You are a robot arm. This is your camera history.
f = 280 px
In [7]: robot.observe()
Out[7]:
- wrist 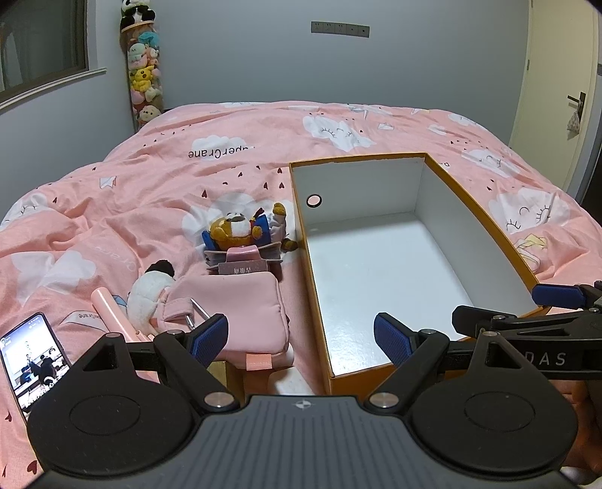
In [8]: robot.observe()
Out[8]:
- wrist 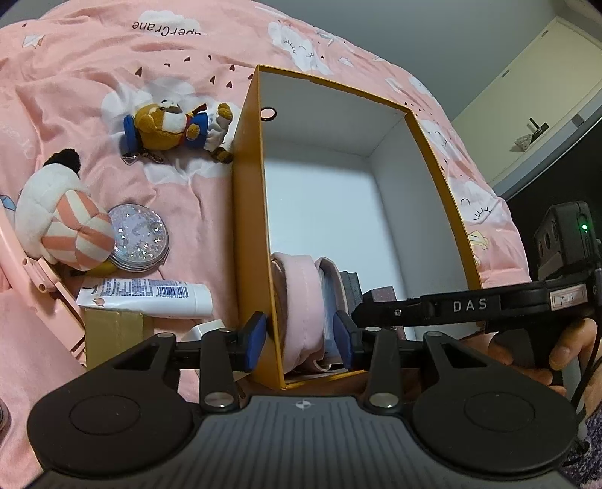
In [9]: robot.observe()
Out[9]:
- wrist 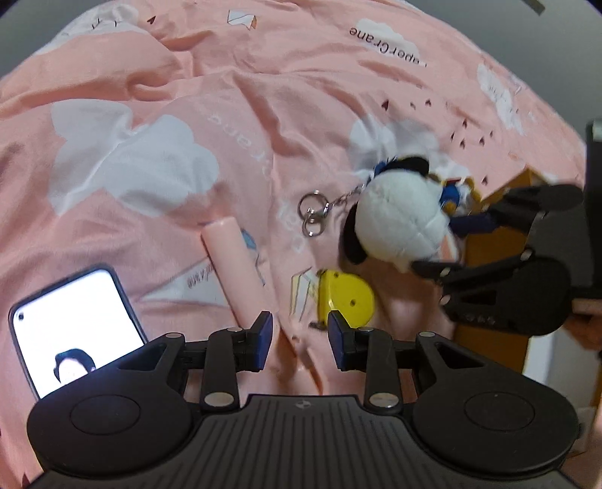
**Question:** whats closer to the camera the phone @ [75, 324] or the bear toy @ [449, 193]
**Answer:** phone

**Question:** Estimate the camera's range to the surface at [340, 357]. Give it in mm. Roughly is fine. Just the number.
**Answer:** 103

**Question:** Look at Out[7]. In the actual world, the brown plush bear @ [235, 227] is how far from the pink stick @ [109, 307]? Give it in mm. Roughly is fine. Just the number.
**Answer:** 208

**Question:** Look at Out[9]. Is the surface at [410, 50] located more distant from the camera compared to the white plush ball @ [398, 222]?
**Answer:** yes

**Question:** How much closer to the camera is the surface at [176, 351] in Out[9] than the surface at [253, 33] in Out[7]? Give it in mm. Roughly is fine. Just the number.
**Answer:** 1512

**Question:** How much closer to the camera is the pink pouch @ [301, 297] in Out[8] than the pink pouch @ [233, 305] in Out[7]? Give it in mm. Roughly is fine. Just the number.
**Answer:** 95

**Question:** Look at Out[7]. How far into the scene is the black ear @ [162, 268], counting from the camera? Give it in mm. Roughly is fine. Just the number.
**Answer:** 329

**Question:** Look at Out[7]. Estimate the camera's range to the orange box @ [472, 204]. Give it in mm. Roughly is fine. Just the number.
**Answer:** 294

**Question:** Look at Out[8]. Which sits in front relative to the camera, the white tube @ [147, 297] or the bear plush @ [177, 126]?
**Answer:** white tube

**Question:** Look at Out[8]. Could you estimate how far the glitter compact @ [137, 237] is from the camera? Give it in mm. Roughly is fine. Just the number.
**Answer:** 228

